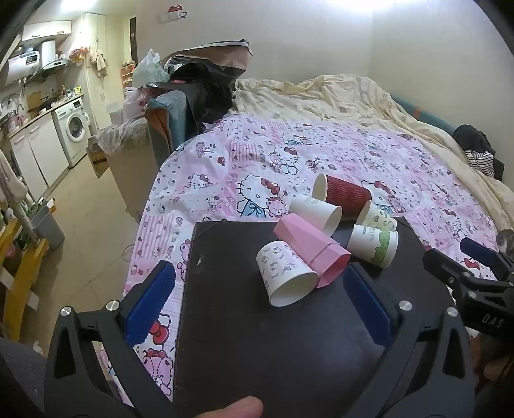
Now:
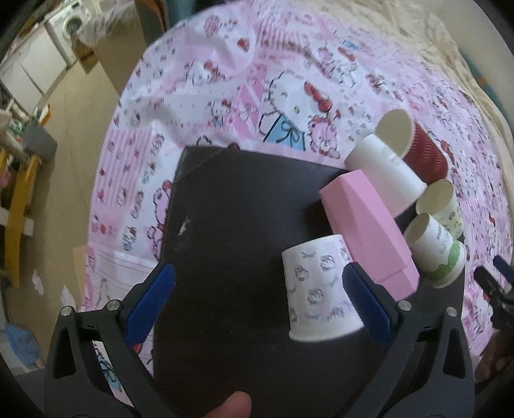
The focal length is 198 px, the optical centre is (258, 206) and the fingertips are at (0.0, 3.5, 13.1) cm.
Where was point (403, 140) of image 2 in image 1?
[323, 190]
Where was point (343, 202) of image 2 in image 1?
[285, 229]
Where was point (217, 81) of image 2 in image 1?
[209, 186]
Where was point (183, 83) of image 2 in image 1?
[189, 188]
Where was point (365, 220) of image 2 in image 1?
[297, 232]
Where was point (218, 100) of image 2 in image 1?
[212, 197]
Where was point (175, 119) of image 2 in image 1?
[188, 208]
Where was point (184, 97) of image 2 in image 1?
[191, 196]
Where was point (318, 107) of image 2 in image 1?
[271, 192]
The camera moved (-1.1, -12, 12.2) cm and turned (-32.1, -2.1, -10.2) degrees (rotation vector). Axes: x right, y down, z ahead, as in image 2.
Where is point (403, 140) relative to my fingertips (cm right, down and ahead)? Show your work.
Match in image 1: (323, 190)
Lens distortion: too large to triangulate
Depth by eye ≈ 17.8 cm
Right of the camera ≈ 17.2 cm
Down from the camera ≈ -7.8 cm
Offset = (right, down, depth) − fingertips = (17.2, -7.8, 17.8) − (0.0, 3.5, 13.1) = (17.2, -11.3, 4.7) cm
Between the fingers? no
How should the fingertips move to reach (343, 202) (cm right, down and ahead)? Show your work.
Match in image 1: (285, 229)
Lens distortion: small
With the camera's turn undone = (285, 229) rotated by (32.1, 2.1, 10.2) degrees = (301, 118)
Shift in y = 118 − 202 = -84 px
Pixels from centre = 118 − 206 = -88 px
Depth = (focal length × move down − pixels from centre × move ahead) ÷ shift = (198 × (-12) − (-88) × 12.2) ÷ (-84) = (-2376 − (-1073.6)) ÷ (-84) = -1302.4 ÷ (-84) = 15.5 cm
Right of the camera ≈ 7.2 cm
Down from the camera ≈ -0.3 cm
Offset = (right, down, depth) − fingertips = (7.2, -0.3, 15.5) − (0.0, 3.5, 13.1) = (7.2, -3.8, 2.4) cm
Between the fingers? no
